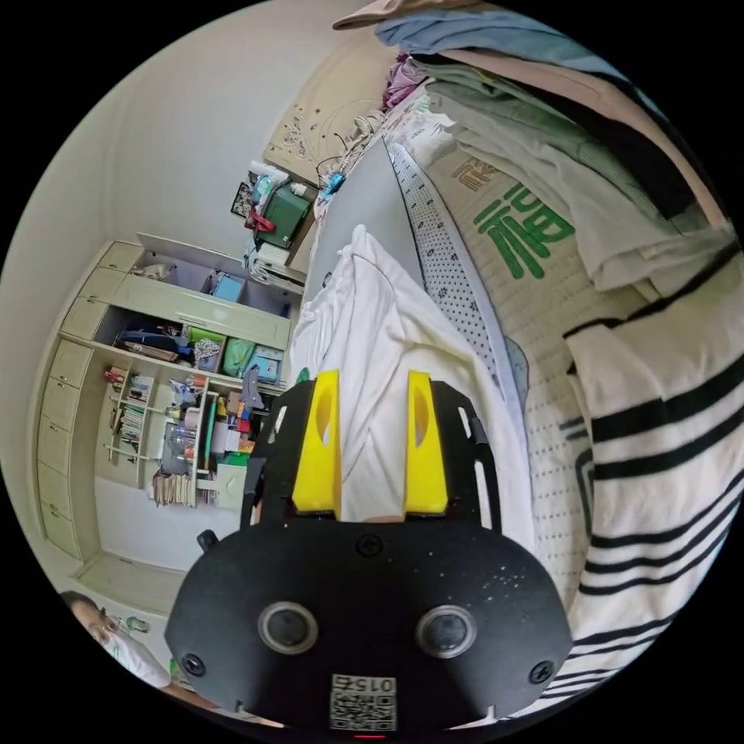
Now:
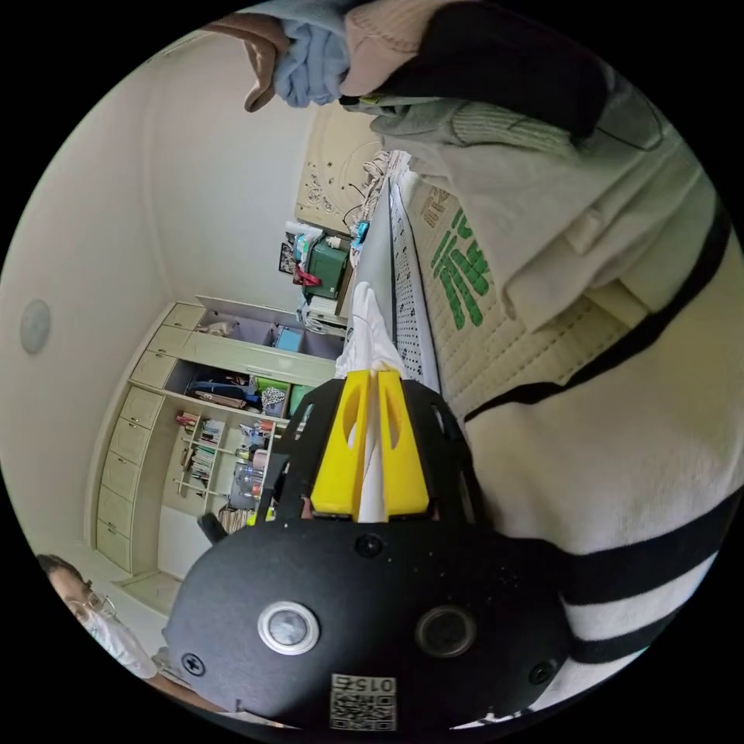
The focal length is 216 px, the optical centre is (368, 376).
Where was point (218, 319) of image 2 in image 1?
[156, 261]
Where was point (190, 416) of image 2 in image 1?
[118, 371]
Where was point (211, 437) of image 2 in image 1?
[139, 394]
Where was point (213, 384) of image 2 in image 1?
[144, 334]
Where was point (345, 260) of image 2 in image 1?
[306, 210]
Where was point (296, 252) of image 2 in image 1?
[255, 193]
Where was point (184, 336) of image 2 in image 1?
[117, 279]
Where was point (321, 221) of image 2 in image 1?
[289, 165]
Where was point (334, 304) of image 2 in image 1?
[285, 254]
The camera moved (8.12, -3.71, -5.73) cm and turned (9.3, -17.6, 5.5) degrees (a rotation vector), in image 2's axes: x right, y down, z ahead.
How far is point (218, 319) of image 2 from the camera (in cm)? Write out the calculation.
In image 1: (156, 261)
Lens distortion: too large to triangulate
Depth by eye ≈ 302.8 cm
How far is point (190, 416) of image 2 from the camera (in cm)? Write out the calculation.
In image 1: (118, 371)
Lens distortion: too large to triangulate
Depth by eye ≈ 254.8 cm
